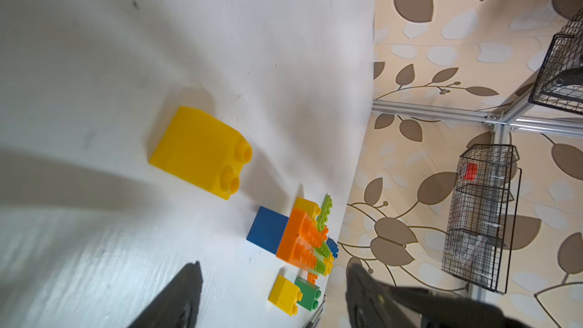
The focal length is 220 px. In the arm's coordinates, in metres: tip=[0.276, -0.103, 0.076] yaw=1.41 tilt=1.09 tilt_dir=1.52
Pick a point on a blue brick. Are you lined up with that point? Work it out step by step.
Blue brick: pixel (265, 234)
Spot straight below the gripper: (175, 226)
Gap right in the picture ≈ 0.070 m
Gap up in the picture ≈ -0.052 m
Picture right, in the arm's axes = (cos(yaw), sin(yaw)) = (cos(1.41), sin(1.41)) = (0.160, 0.987)
Picture up, in the arm's axes = (-sin(yaw), cos(yaw)) = (-0.987, 0.160)
Move = gap right × picture right + gap up × picture up = 0.070 × (0.160, 0.987) + (-0.052) × (-0.987, 0.160) = (0.063, 0.061) m
Goal = tip + move = (0.276, -0.103) + (0.063, 0.061) = (0.339, -0.042) m
Length of the move = √(0.063² + 0.061²) = 0.088 m
Lined up (within 0.02 m)? 0.088 ≥ 0.02, so no
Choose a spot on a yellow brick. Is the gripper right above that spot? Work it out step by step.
Yellow brick: pixel (203, 151)
Spot straight below the gripper: (175, 226)
Gap right in the picture ≈ 0.007 m
Gap up in the picture ≈ 0.045 m
Picture right, in the arm's axes = (cos(yaw), sin(yaw)) = (cos(1.41), sin(1.41)) = (0.160, 0.987)
Picture up, in the arm's axes = (-sin(yaw), cos(yaw)) = (-0.987, 0.160)
Move = gap right × picture right + gap up × picture up = 0.007 × (0.160, 0.987) + 0.045 × (-0.987, 0.160) = (-0.043, 0.014) m
Goal = tip + move = (0.276, -0.103) + (-0.043, 0.014) = (0.233, -0.089) m
Length of the move = √((-0.043)² + 0.014²) = 0.045 m
Lined up (within 0.02 m)? 0.045 ≥ 0.02, so no
